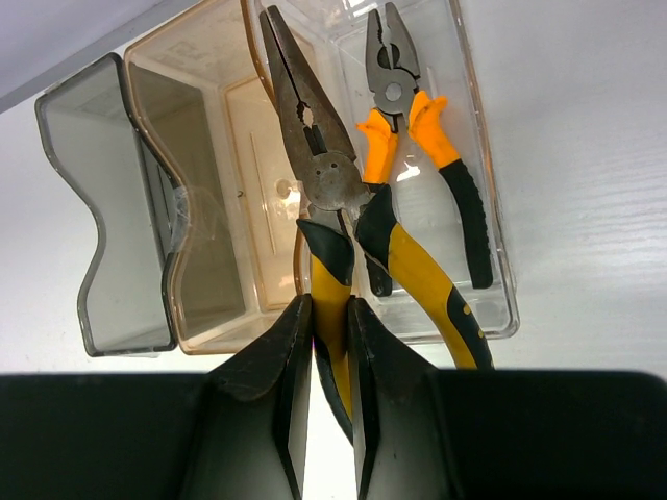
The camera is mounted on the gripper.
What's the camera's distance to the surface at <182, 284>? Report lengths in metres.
Around 0.218 m.

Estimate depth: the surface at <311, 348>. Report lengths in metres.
0.129 m from the camera.

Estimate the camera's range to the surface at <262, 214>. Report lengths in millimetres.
258 mm or so.

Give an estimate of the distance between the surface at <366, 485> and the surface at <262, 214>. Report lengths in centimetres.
It comes to 19.7 cm.

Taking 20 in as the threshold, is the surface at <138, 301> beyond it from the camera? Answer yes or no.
no

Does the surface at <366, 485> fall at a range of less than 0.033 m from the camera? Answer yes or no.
no

